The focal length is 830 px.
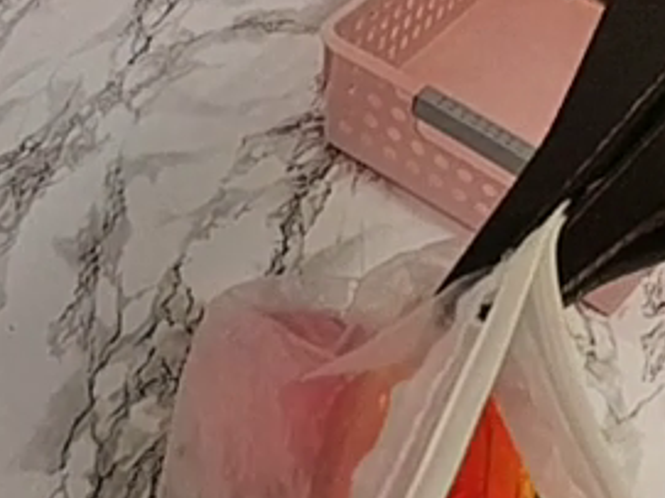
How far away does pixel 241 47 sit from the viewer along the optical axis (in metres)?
0.526

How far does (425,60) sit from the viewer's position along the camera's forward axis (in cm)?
53.2

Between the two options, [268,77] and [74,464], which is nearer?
[74,464]

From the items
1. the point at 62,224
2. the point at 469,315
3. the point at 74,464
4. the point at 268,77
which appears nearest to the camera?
the point at 469,315

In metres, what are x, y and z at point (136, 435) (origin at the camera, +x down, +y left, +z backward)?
(0.083, 0.089, -0.360)

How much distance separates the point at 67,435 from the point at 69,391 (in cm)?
2.3

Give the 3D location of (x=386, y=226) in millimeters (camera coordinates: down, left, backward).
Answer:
(-12, -29, -447)

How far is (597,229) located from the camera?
127 mm

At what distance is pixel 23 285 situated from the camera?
0.401 meters

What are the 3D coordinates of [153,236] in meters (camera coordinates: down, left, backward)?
(-0.007, 0.094, -0.428)

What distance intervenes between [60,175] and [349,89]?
6.55 inches

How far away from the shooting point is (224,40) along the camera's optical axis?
1.739 ft

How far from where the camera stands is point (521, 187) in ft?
0.428

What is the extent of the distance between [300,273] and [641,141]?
30.6 centimetres

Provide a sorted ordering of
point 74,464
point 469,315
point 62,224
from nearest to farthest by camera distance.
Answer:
point 469,315
point 74,464
point 62,224

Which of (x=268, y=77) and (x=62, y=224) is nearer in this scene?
(x=62, y=224)

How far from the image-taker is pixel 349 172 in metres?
0.468

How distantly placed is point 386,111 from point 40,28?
0.841 ft

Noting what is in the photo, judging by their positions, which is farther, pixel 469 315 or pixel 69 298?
pixel 69 298

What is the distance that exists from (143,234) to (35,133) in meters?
0.104

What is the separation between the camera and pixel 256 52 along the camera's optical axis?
52.4 cm

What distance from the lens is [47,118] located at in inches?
18.66

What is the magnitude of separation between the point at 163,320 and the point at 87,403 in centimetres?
5.7
